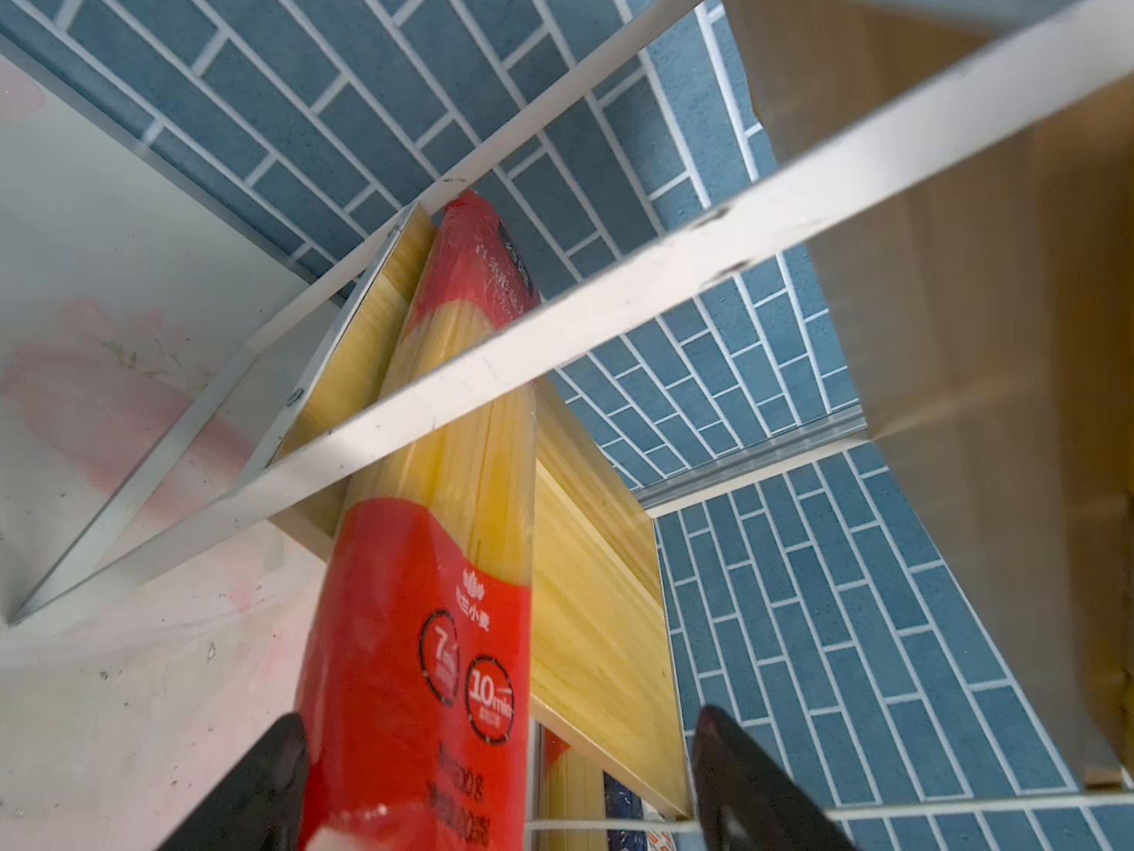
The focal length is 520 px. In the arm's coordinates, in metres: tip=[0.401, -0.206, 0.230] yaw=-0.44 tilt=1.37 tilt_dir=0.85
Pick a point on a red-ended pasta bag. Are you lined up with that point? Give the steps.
Red-ended pasta bag: at (417, 646)
Where the gripper would land if it went straight down: (378, 743)
Error right in the image ≈ 0.006 m
Error up in the image ≈ 0.020 m
Image right, in the arm's axes = (cos(yaw), sin(yaw)) = (cos(-0.44), sin(-0.44)) = (0.905, -0.426)
Image up, in the arm's axes = (-sin(yaw), cos(yaw)) = (0.426, 0.905)
Move = error right * image right + error up * image up = 0.006 * (0.905, -0.426) + 0.020 * (0.426, 0.905) = (0.014, 0.016) m
Goal = tip + move = (0.401, -0.206) + (0.014, 0.016) = (0.415, -0.190) m
Distance to move = sqrt(0.014^2 + 0.016^2) = 0.021 m
Lined up (within 0.02 m)? 0.021 >= 0.02, so no
